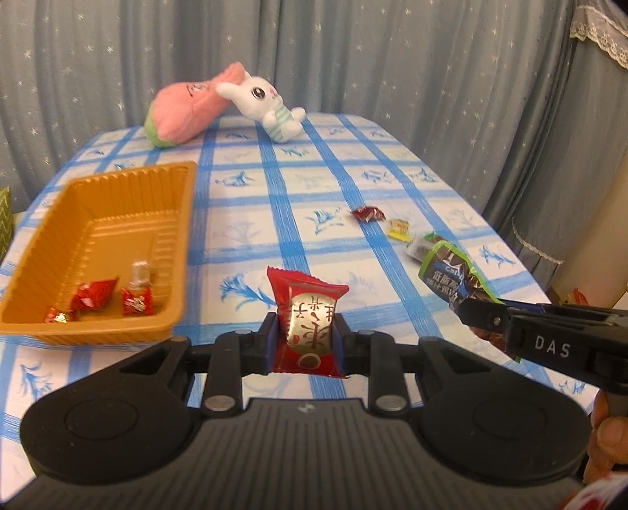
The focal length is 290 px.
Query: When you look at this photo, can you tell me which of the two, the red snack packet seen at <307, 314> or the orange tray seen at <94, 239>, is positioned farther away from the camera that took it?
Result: orange tray
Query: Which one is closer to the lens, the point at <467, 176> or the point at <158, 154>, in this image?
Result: point at <158, 154>
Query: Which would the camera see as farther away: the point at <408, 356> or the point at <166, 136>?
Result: point at <166, 136>
